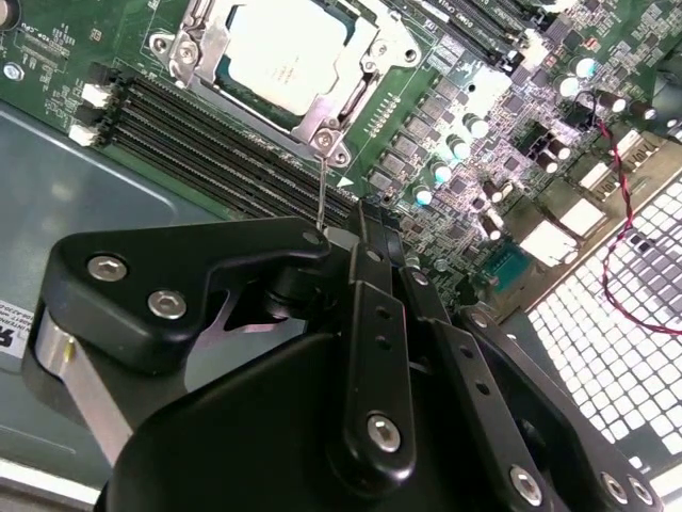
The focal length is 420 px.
Prompt: How far back from the lens is the surface at 79,203? Give it in cm.
Response: 18.2

Prompt: Measure how much further back the thin metal lever @ 321,196 is relative to the cpu @ 286,48. Give it in cm.
Response: 3.9

Prompt: What distance is the surface at 624,100 from the camera at? Give it in cm.
Response: 18.3

Prompt: If I'm looking through this camera, how far away is the surface at 100,400? Give it in cm.
Response: 6.6

Prompt: Range to the surface at 234,93? Give it in cm.
Response: 18.9

Prompt: does the surface at 394,443 sit further than 3 cm away from the lens
Response: yes

Prompt: Check which of the surface at 346,355 and the surface at 248,276 is farther from the camera.
Response: surface at 248,276

